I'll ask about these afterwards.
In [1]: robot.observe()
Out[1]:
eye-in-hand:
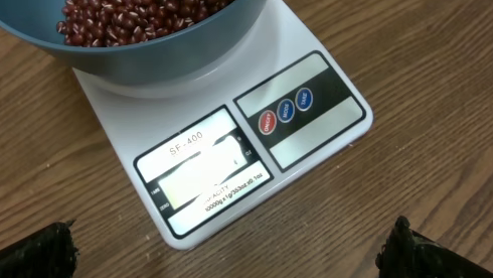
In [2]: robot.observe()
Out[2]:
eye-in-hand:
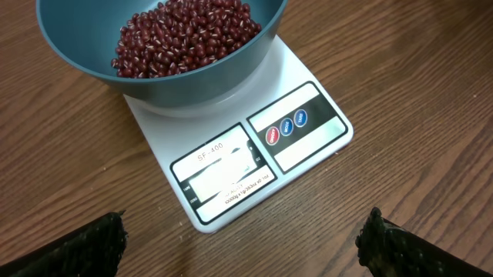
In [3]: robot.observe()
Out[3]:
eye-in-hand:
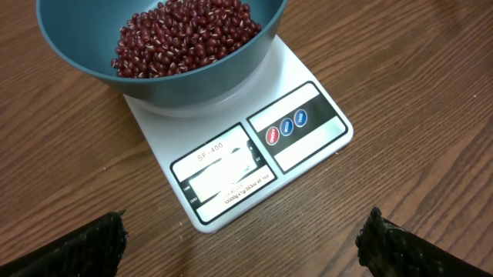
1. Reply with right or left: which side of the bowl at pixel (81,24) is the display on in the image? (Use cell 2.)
Right.
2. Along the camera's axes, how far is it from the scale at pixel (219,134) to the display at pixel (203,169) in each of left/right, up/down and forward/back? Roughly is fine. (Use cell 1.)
1 cm to the left, 2 cm down and 1 cm back.
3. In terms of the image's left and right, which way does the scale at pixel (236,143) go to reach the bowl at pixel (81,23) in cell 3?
Left.
